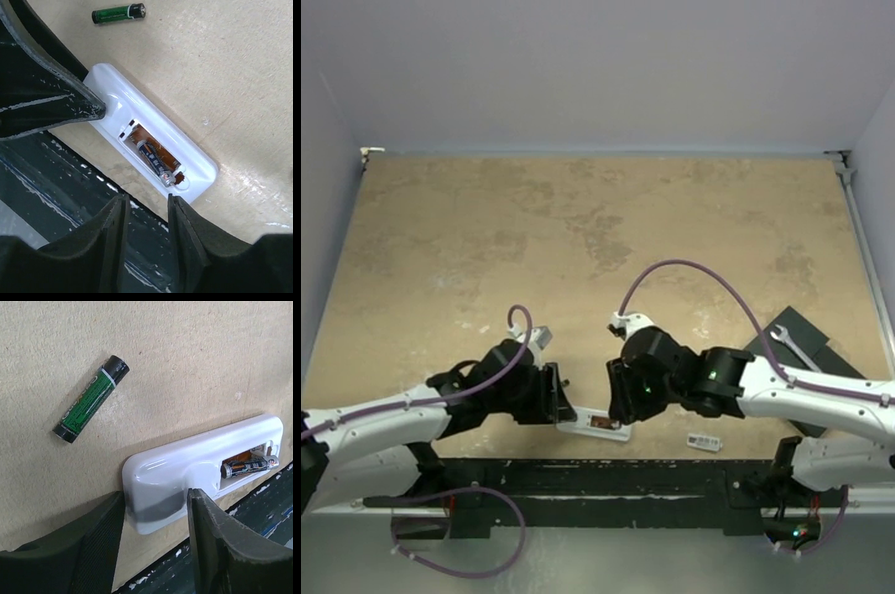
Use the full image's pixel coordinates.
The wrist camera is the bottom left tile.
1. What size is the spare located at [91, 399] along its longest edge? No need to be exact.
That's around 0.04m.
2. I want to know how far the spare located at [91, 399] is from the camera. No need to be exact.
I'd say 0.11m.
3. Could you work out the distance between the spare located at [91, 399] and the remote located at [197, 454]? No need to be exact.
Around 0.07m, point to point.
4. How far does the remote located at [197, 454] lie from the point of view of this shot? No need to be exact.
Around 0.15m.
